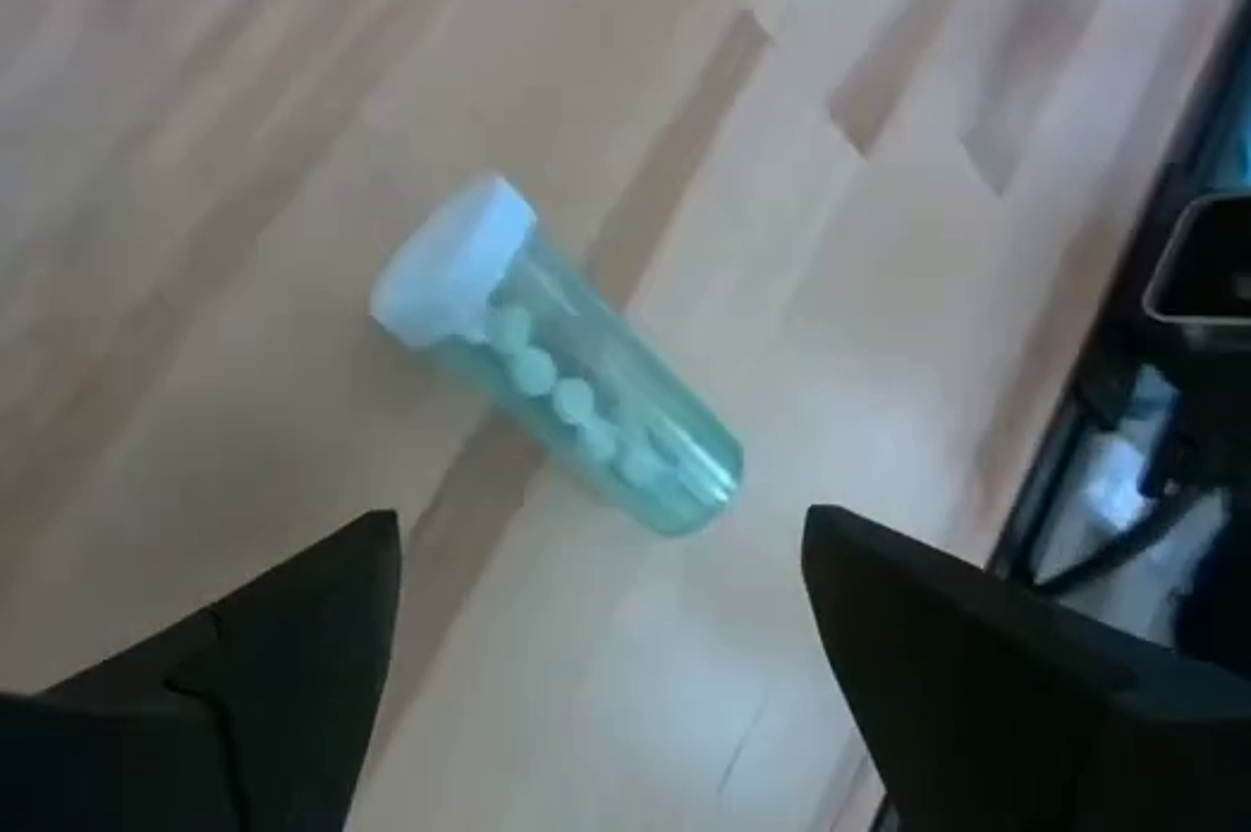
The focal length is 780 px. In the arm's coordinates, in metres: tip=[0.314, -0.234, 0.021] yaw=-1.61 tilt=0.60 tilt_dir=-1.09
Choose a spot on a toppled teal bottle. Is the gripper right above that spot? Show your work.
Toppled teal bottle: pixel (560, 395)
Spot straight below the gripper: (516, 513)
Gap right in the picture ≈ -0.002 m
Gap up in the picture ≈ 0.021 m
Picture right, in the arm's axes = (cos(yaw), sin(yaw)) = (cos(-1.61), sin(-1.61)) = (-0.039, -0.999)
Picture up, in the arm's axes = (-sin(yaw), cos(yaw)) = (0.999, -0.039)
Move = gap right × picture right + gap up × picture up = -0.002 × (-0.039, -0.999) + 0.021 × (0.999, -0.039) = (0.021, 0.001) m
Target = tip + move = (0.314, -0.234) + (0.021, 0.001) = (0.335, -0.233) m
Length of the move = √(0.021² + 0.001²) = 0.021 m
Lined up (within 0.02 m)? 0.021 ≥ 0.02, so no
